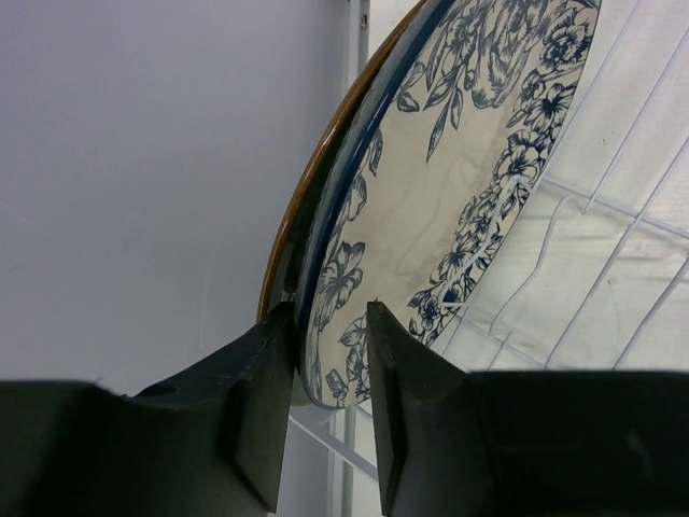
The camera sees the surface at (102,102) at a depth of 205mm.
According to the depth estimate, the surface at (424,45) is 115mm from the camera.
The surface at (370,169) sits 132mm from the camera.
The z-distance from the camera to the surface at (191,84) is 252mm.
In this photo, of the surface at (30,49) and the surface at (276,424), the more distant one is the surface at (30,49).
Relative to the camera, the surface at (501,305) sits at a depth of 300mm.
